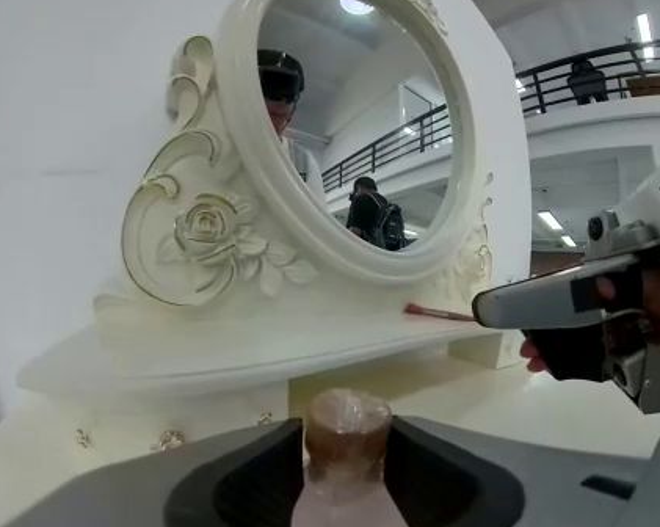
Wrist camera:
I want to know how far the point at (433,328) is from the camera.
Options: 14.2 cm | 27.4 cm | 7.3 cm
-> 27.4 cm
Does the camera see the point at (394,308) from a shorter distance than the point at (181,121)?
Options: No | Yes
-> No
From this vantage point, how far off is the point at (489,279)?
Options: 100.0 cm | 49.6 cm
-> 49.6 cm
Estimate the camera's range to the point at (264,198).
Options: 25.5 cm | 55.7 cm | 5.3 cm | 11.7 cm
-> 25.5 cm
What's the depth of the point at (460,322) in this frame?
Options: 31.4 cm | 63.8 cm | 129.9 cm
-> 31.4 cm
Is the point at (330,328) more distant from the camera than 10 cm?
Options: Yes | No
-> Yes
How much is the distance from the point at (489,279) to the point at (330,328)?
Options: 65.4 cm | 99.4 cm | 43.1 cm | 28.4 cm
-> 43.1 cm
